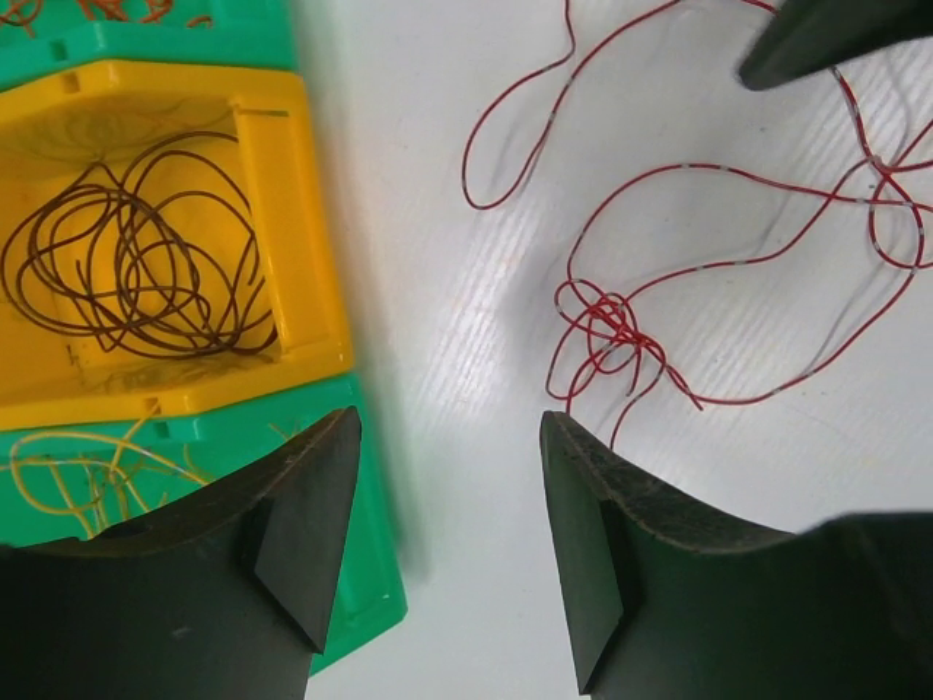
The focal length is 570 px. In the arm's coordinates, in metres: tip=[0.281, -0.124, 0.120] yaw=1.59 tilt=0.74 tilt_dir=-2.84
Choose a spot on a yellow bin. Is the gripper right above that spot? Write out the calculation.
Yellow bin: at (98, 113)
Where the gripper would land: (519, 351)
Offset right in the picture ≈ -0.138 m
Offset up in the picture ≈ 0.093 m
Picture right, in the arm's axes = (cos(yaw), sin(yaw)) = (cos(1.59), sin(1.59)) = (-0.019, 1.000)
Picture up, in the arm's axes = (-sin(yaw), cos(yaw)) = (-1.000, -0.019)
Move = offset right × picture right + offset up × picture up = -0.138 × (-0.019, 1.000) + 0.093 × (-1.000, -0.019) = (-0.090, -0.140) m
Goal = tip + move = (0.281, -0.124) + (-0.090, -0.140) = (0.191, -0.264) m
Length of the move = √((-0.090)² + (-0.140)²) = 0.166 m
Lined up (within 0.02 m)? 0.166 ≥ 0.02, so no
